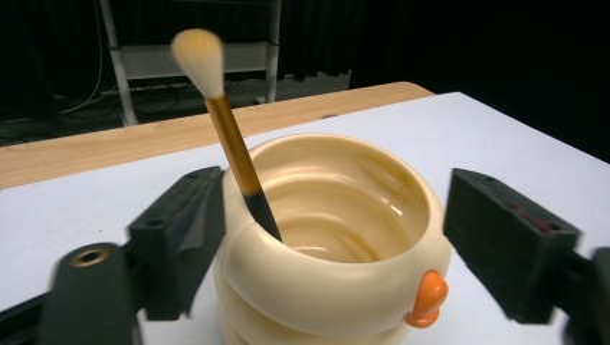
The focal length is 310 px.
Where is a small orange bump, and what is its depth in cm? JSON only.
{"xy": [433, 291], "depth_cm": 10.4}
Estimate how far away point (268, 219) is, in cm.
10.3
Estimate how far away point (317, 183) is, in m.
0.172
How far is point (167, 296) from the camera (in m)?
0.064
